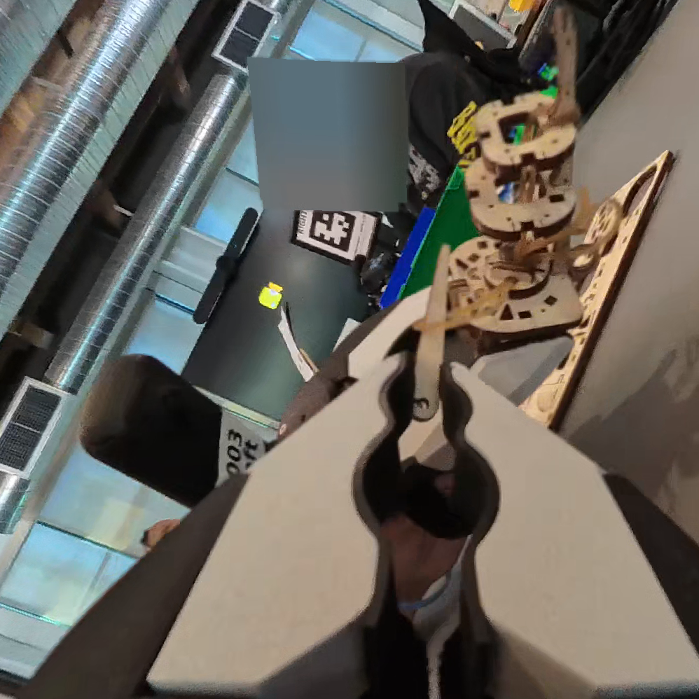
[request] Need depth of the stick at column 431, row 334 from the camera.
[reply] About 155 millimetres from the camera.
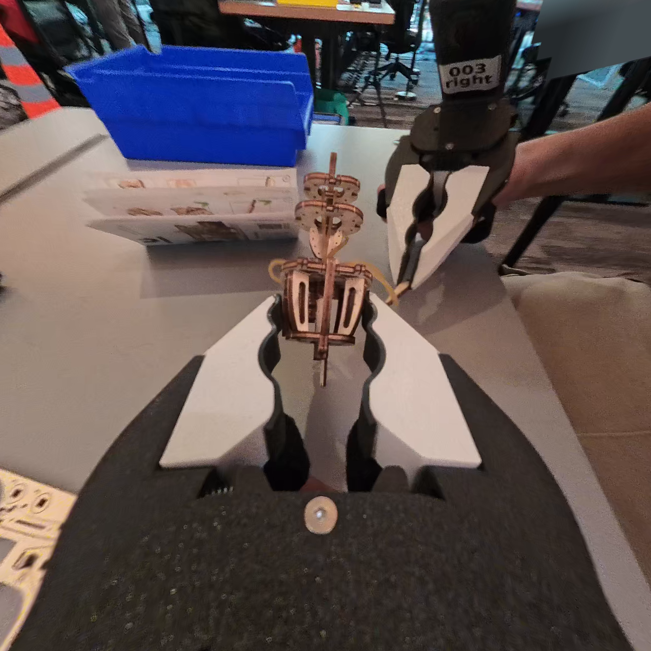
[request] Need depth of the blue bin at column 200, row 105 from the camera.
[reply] About 359 millimetres from the camera.
